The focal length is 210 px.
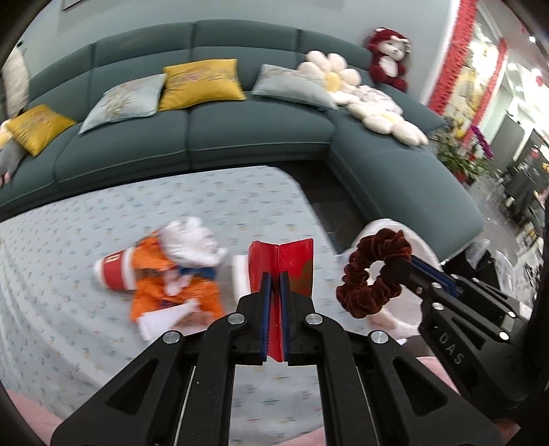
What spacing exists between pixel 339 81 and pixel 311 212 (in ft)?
4.304

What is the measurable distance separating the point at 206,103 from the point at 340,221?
0.925 meters

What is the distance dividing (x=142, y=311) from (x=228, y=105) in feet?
3.028

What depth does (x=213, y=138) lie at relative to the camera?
0.805 metres

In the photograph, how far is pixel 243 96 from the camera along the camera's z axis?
2.987 ft

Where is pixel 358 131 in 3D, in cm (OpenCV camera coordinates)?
(41.7, -46.0, 92.9)

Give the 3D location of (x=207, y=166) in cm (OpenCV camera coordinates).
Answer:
(-30.8, -25.6, 90.2)

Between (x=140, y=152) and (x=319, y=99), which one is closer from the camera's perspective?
(x=140, y=152)

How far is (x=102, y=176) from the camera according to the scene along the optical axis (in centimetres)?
67.8

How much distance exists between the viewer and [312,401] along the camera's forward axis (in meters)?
0.224

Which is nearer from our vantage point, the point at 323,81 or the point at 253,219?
the point at 253,219

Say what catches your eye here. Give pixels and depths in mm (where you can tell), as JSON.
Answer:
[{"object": "orange wrapper", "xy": [172, 288], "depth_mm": 287}, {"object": "patterned table", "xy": [206, 198], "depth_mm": 449}, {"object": "red envelope", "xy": [288, 264]}]

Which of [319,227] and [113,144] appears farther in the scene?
[113,144]

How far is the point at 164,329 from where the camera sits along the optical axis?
0.230m

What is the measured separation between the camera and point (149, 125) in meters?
0.726

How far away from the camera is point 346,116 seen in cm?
103.6

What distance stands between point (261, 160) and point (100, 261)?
85.8 cm

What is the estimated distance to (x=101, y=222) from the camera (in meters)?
0.356
